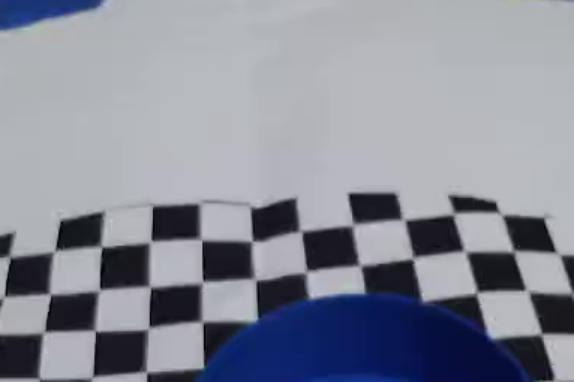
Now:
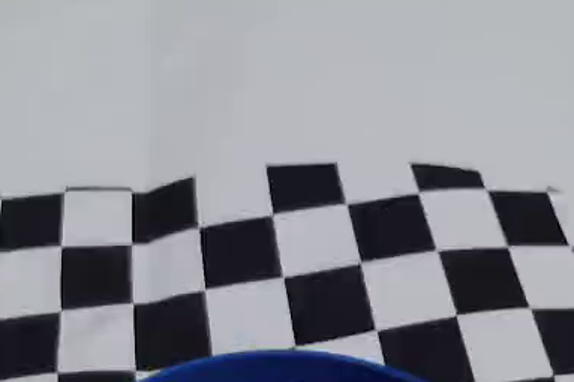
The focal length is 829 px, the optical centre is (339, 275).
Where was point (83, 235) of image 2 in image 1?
[216, 233]
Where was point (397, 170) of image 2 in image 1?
[438, 198]
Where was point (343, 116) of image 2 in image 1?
[402, 160]
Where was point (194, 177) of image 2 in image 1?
[296, 198]
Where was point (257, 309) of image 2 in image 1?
[343, 286]
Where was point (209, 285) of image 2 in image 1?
[309, 269]
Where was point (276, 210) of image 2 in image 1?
[355, 222]
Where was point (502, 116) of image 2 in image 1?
[516, 163]
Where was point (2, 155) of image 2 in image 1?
[148, 174]
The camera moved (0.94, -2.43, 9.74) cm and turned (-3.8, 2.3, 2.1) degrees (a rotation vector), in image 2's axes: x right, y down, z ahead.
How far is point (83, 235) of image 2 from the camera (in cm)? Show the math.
In image 1: (216, 233)
Lens distortion: too large to triangulate
Estimated depth ≈ 21.9 cm
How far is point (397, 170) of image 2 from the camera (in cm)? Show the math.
In image 1: (438, 198)
Lens distortion: small
Corrected for the turn = (438, 198) rotated by (3.8, -2.3, -2.1) degrees = (401, 140)
Shift in y = 140 − 170 = -30 px
Pixels from centre = 140 − 275 = -135 px
Depth = (focal length × move down − pixels from centre × move ahead) / shift = (829 × (-2.43) − (-135) × 9.74) / (-30) = (-2014.47 − (-1314.9)) / (-30) = -699.57 / (-30) = 23.3 cm
